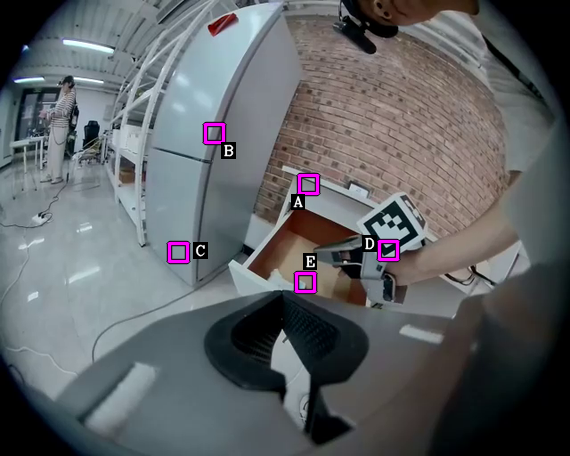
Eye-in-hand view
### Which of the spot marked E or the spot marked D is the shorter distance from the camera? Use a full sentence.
Between the spot marked E and the spot marked D, the one closer to the camera is the spot marked D.

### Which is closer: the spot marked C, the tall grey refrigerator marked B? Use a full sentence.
Checking the spot marked C against the tall grey refrigerator marked B, the one with less depth is the tall grey refrigerator marked B.

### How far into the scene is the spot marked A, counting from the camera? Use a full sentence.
Relative to the camera, the spot marked A sits at a depth of 36.3 centimetres.

